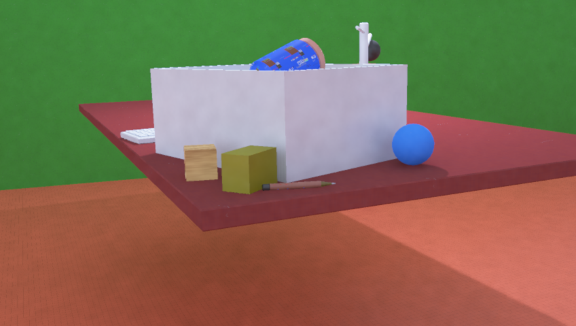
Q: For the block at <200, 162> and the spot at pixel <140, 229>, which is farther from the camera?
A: The spot at pixel <140, 229>.
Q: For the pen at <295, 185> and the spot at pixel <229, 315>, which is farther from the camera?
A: The spot at pixel <229, 315>.
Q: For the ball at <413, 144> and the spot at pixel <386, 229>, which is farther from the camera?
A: The spot at pixel <386, 229>.
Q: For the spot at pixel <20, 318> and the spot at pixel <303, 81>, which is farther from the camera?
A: The spot at pixel <20, 318>.
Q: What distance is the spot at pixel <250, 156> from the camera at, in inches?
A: 32.4 in.
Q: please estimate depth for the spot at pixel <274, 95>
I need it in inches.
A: 34.9 in.
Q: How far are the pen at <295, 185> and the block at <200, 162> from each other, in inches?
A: 6.6 in.
